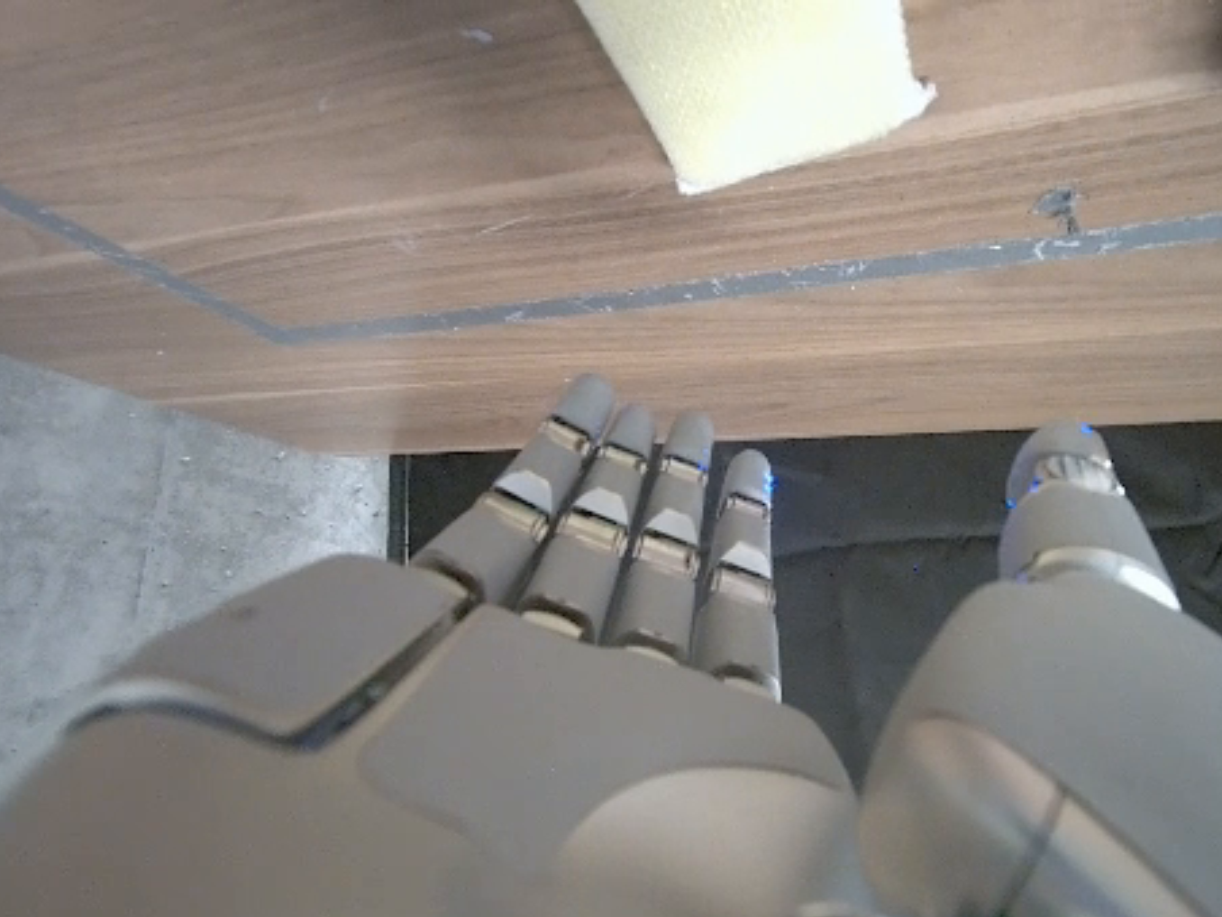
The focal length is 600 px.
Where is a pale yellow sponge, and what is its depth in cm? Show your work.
Location: (774, 82)
Edge pixels: (636, 97), (931, 97)
Apparent size = 931 − 636 = 295 px
Actual size ≈ 8.5 cm
Depth = focal length × actual size ÷ apparent size = 600 × 8.5 ÷ 295 = 17.3 cm
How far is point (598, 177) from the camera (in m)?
0.222
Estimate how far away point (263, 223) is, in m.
0.253
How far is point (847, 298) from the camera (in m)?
0.303
